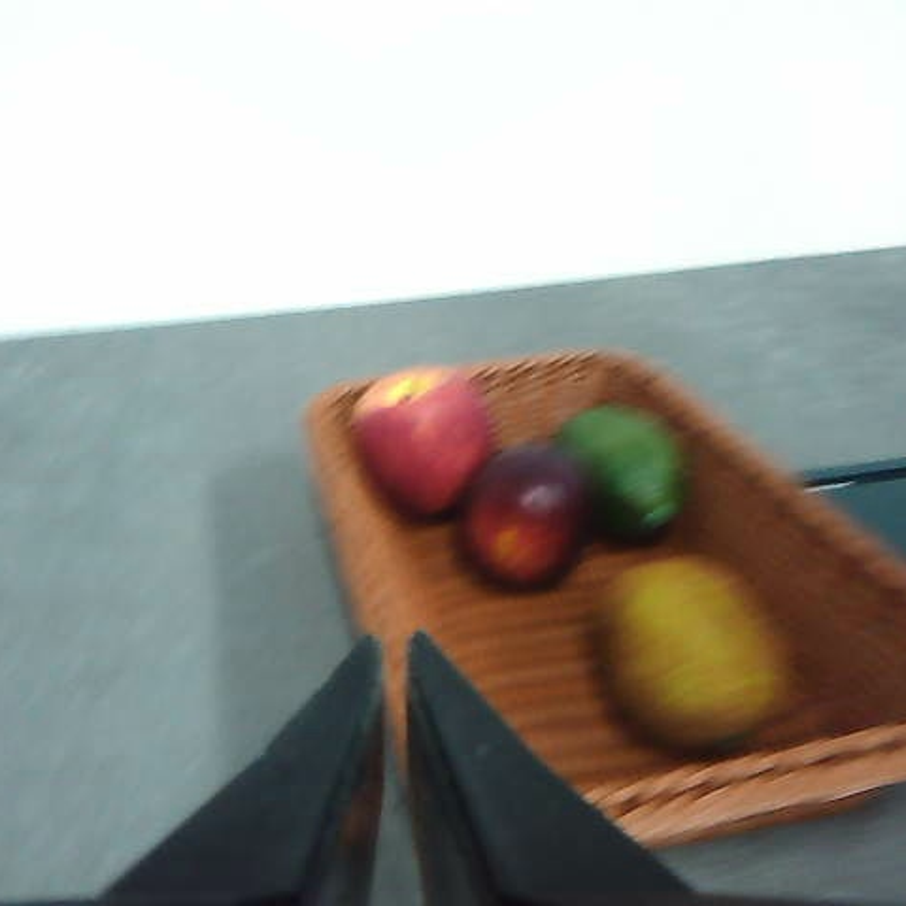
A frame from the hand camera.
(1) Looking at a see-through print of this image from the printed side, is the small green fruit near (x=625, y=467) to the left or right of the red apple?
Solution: right
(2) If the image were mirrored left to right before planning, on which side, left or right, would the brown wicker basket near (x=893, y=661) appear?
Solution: left
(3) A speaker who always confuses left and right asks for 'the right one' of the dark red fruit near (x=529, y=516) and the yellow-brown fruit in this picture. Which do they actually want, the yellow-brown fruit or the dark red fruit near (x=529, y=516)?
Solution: the dark red fruit
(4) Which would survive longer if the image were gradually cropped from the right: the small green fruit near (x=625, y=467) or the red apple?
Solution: the red apple
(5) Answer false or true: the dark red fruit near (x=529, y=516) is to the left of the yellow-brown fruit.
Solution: true
